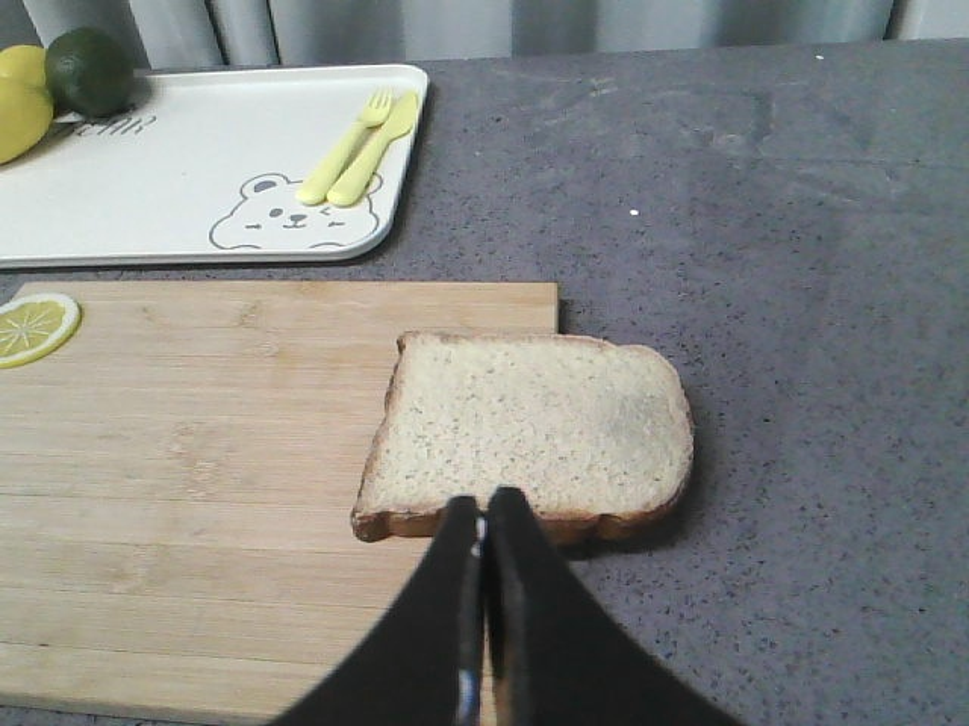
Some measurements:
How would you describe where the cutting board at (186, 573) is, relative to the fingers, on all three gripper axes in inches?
5 inches left, then 5 inches down, then 6 inches forward

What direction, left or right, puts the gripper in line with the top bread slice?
Right

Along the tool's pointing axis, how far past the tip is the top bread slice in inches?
8 inches

